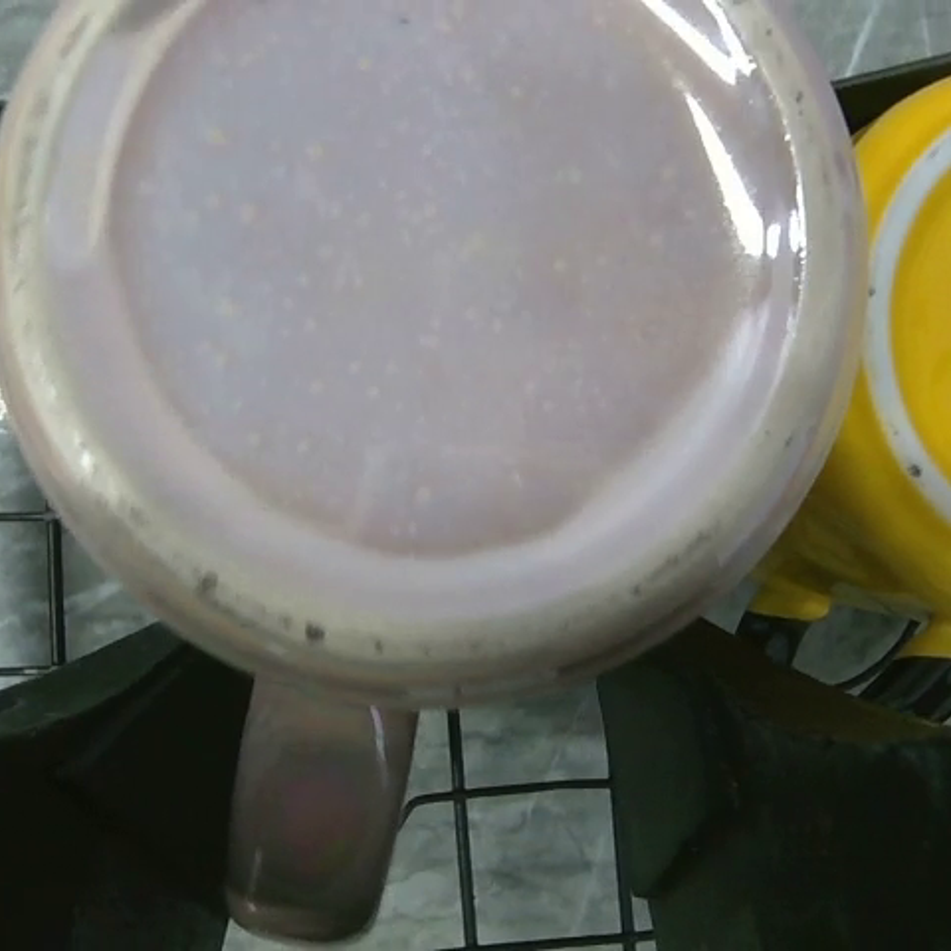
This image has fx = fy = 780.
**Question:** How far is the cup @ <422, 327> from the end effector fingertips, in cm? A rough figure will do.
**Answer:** 9

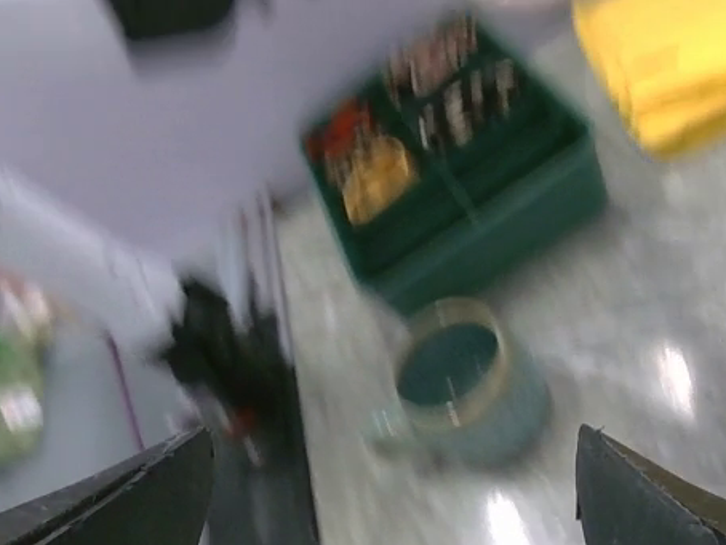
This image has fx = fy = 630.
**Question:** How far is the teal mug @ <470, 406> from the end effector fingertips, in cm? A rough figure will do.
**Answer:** 28

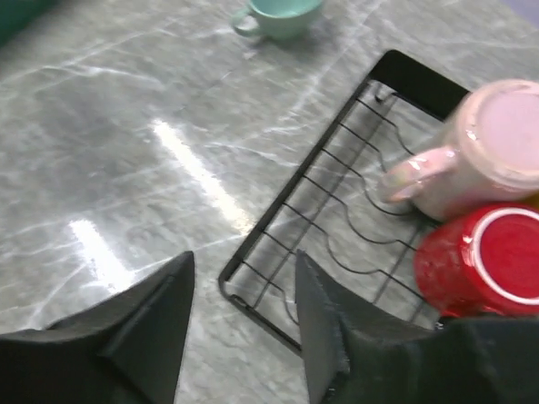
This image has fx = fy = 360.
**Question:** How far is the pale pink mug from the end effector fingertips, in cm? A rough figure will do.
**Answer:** 20

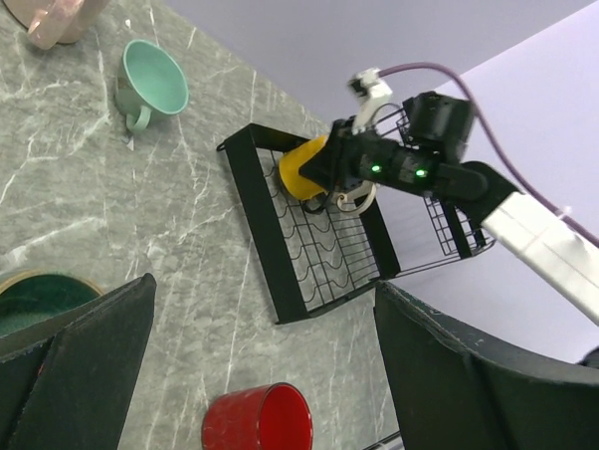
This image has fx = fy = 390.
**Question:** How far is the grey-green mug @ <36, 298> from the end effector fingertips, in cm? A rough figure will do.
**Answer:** 25

